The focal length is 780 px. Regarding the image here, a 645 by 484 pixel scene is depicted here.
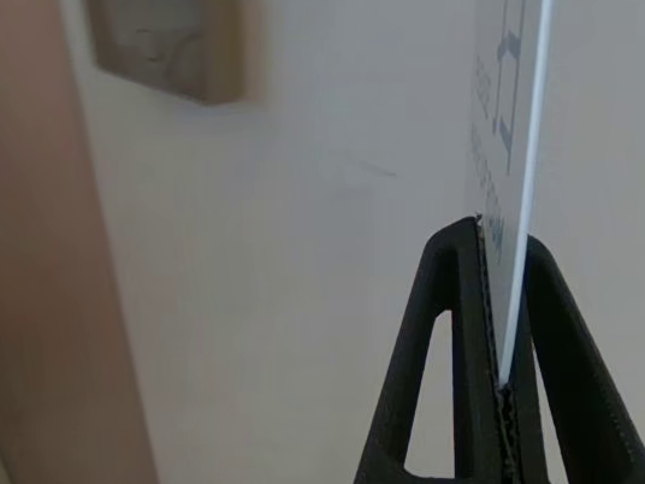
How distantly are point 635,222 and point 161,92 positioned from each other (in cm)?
22.5

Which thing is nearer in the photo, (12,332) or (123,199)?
(123,199)

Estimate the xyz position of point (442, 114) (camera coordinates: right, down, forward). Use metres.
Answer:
(0.048, -0.050, 0.309)

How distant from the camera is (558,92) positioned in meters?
0.28

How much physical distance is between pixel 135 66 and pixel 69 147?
0.502ft

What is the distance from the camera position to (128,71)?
1.184ft

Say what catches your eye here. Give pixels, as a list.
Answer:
- sign (510, 57)

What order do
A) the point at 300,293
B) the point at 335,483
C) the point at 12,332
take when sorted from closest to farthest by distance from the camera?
the point at 300,293 → the point at 335,483 → the point at 12,332

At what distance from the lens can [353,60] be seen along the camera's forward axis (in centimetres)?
31.7

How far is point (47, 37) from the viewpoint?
44.4cm

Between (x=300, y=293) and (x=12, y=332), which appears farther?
(x=12, y=332)

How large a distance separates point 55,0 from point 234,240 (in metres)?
0.15

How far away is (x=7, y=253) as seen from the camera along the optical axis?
0.61 metres

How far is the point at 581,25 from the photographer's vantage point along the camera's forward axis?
0.26 meters

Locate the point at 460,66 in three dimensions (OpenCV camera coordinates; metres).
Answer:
(0.052, -0.066, 0.293)

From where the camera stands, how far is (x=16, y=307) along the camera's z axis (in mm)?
653

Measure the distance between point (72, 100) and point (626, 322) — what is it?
0.33 metres

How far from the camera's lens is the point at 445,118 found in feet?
1.01
